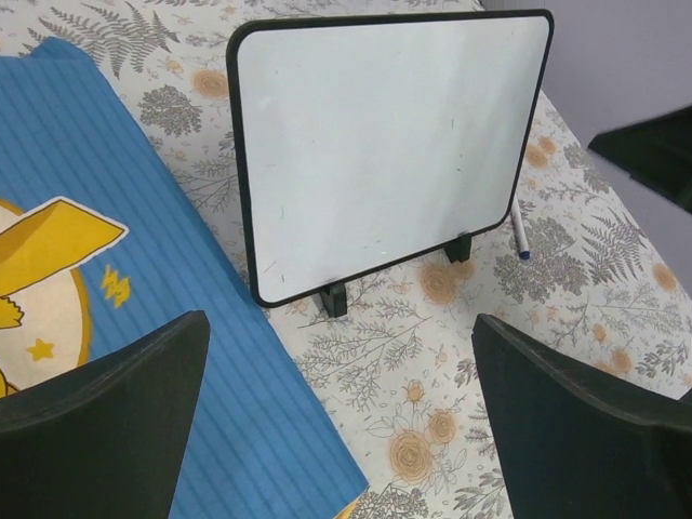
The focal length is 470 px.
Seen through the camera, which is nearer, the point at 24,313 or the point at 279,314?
the point at 24,313

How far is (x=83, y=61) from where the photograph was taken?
426 mm

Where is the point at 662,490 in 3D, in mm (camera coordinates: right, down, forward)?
(42, 31, 61)

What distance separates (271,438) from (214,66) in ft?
1.26

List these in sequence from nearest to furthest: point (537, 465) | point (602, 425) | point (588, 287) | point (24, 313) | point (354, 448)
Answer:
point (602, 425)
point (537, 465)
point (24, 313)
point (354, 448)
point (588, 287)

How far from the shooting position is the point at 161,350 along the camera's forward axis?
0.11 metres

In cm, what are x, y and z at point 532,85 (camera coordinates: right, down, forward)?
(17.1, -15.9, 42.4)

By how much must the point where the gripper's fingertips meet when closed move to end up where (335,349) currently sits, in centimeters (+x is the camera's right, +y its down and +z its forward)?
(-0.8, 5.9, 25.8)

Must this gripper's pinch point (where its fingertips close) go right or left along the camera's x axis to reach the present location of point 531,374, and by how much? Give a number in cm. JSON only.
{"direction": "right", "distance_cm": 4.2}

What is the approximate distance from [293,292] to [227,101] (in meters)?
0.23

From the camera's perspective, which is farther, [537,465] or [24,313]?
[24,313]

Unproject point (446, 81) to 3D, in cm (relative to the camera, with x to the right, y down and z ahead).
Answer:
(7.9, -14.0, 36.6)

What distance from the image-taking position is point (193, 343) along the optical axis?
0.436ft

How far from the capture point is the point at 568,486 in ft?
0.28

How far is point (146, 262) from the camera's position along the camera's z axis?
36.9 cm

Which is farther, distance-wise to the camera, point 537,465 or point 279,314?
point 279,314

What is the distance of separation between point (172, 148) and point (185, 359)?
357mm

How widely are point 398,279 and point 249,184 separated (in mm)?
202

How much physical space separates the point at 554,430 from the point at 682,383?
0.59 meters

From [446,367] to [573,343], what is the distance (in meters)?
0.17

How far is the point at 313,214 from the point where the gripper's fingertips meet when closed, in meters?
0.22

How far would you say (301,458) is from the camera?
33.7 cm

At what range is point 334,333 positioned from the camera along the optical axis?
41.4 centimetres

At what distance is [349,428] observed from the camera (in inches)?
14.98

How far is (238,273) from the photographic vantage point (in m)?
0.40

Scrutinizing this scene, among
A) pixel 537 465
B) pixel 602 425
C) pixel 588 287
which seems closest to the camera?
pixel 602 425

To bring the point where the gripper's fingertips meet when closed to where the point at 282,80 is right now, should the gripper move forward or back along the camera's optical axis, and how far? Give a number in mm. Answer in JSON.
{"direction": "forward", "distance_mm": 143}
